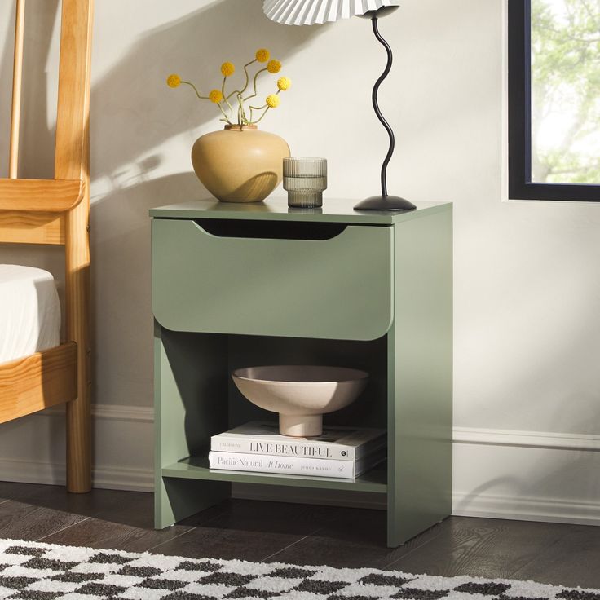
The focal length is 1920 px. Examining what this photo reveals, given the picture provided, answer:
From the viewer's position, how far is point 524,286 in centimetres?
439

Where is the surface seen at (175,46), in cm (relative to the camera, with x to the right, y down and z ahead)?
(-31, -63, 478)

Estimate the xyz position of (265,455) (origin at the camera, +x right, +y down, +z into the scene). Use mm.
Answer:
(-75, 335, 4142)

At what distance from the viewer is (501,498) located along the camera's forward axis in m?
4.46

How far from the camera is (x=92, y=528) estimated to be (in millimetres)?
4271

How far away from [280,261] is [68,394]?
108cm

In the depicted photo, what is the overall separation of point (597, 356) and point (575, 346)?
0.06m

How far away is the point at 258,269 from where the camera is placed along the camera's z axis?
3.92 metres

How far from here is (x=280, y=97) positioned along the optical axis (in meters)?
4.67

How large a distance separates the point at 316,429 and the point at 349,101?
83 cm

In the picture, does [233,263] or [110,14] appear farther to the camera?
[110,14]

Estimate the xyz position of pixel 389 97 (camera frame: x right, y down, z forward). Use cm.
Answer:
(21, -47, 451)

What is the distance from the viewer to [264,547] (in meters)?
4.01

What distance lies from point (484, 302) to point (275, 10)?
2.73ft

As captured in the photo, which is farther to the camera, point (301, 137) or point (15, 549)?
point (301, 137)

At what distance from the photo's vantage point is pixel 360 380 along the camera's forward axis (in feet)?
13.8

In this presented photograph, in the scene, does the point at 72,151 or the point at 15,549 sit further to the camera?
the point at 72,151

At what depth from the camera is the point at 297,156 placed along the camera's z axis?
447 cm

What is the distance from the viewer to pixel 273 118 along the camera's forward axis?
4.68 meters

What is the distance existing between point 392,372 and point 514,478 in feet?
2.37

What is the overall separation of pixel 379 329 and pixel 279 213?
1.05ft
